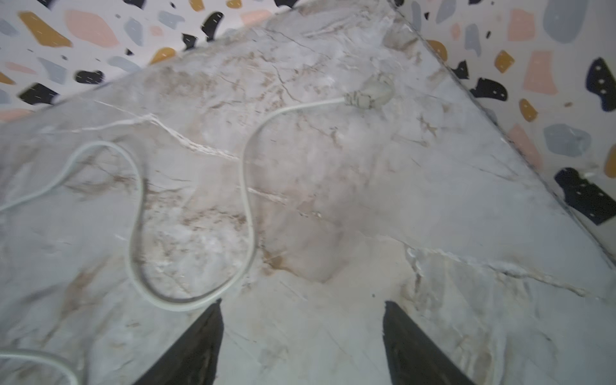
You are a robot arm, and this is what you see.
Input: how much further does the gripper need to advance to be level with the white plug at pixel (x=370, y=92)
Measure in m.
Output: Approximately 0.209 meters.
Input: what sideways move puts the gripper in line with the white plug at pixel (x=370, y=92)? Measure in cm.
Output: About 7.4 centimeters right.
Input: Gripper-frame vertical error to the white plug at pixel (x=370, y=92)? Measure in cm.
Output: It's 7.2 centimeters up in the gripper's frame.
